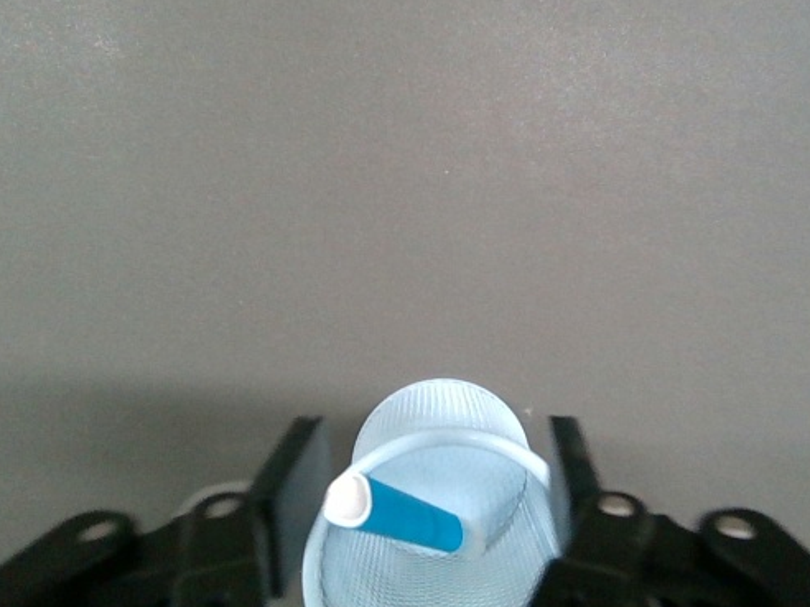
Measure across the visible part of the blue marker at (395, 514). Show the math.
Real span ≈ 1.3 cm
Edges: (390, 537), (401, 492)
Apparent span = √((401 - 390)² + (537 - 492)²) = 46 px
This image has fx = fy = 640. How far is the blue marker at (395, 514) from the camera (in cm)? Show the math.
Depth = focal length × real span / apparent span = 640 × 1.3 / 46 = 18.1 cm
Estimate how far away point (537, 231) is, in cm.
29.6
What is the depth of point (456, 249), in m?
0.293
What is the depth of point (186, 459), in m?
0.282
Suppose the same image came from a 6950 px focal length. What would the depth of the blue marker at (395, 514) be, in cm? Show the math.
Depth = focal length × real span / apparent span = 6950 × 1.3 / 46 = 196.4 cm
